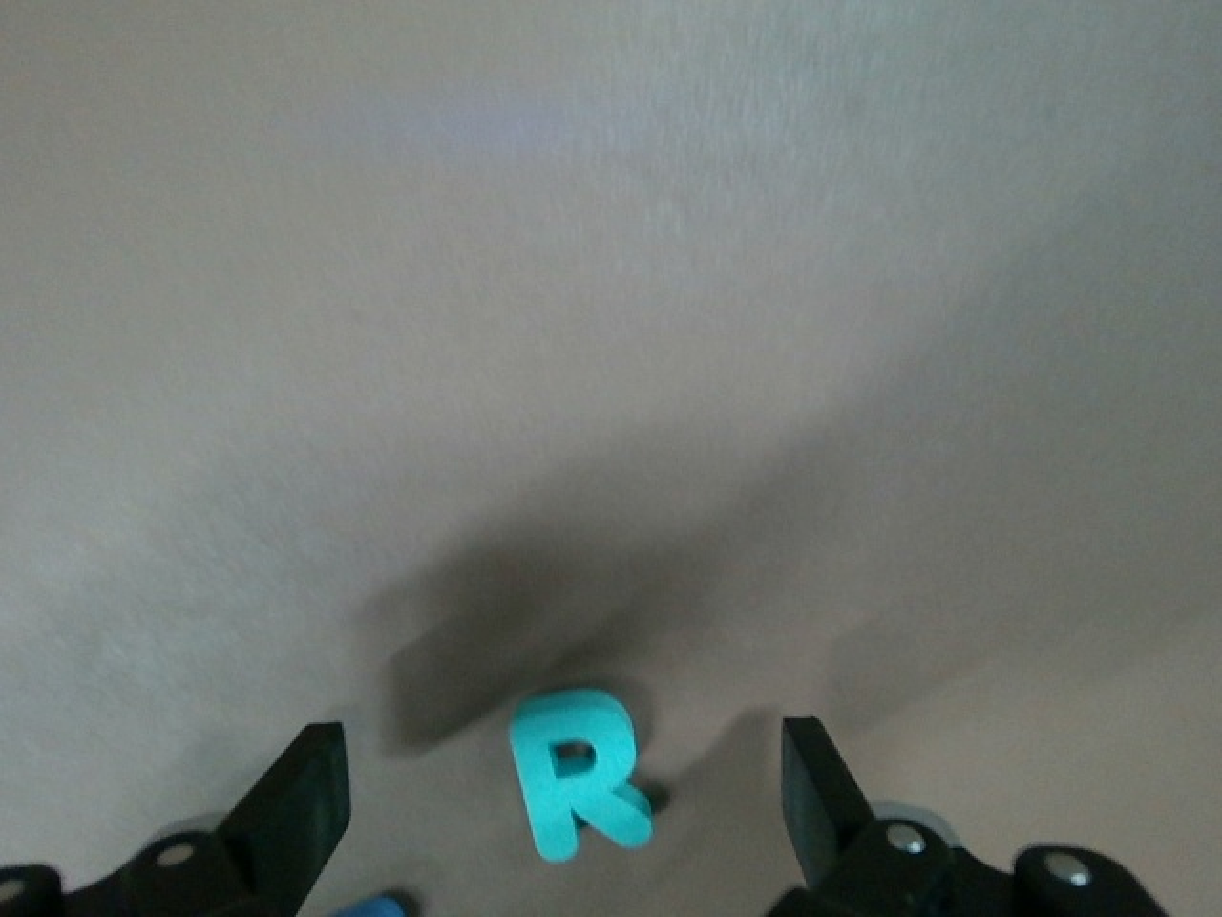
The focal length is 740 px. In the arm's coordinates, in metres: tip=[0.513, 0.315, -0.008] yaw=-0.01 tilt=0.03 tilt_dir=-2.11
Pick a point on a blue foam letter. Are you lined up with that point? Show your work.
Blue foam letter: pixel (566, 788)
Spot straight below the gripper: (566, 730)
Gap right in the image ~ 0.000 m
Gap up in the image ~ -0.010 m
Image right, in the arm's axes = (cos(yaw), sin(yaw)) = (cos(-0.01), sin(-0.01)) = (1.000, -0.010)
Image up, in the arm's axes = (-sin(yaw), cos(yaw)) = (0.010, 1.000)
Move = gap right * image right + gap up * image up = 0.000 * (1.000, -0.010) + (-0.010) * (0.010, 1.000) = (0.000, -0.010) m
Goal = tip + move = (0.513, 0.315) + (0.000, -0.010) = (0.513, 0.305) m
Distance to move = sqrt(0.000**2 + (-0.010)**2) = 0.010 m
Lined up (within 0.02 m)? 0.010 < 0.02, so yes
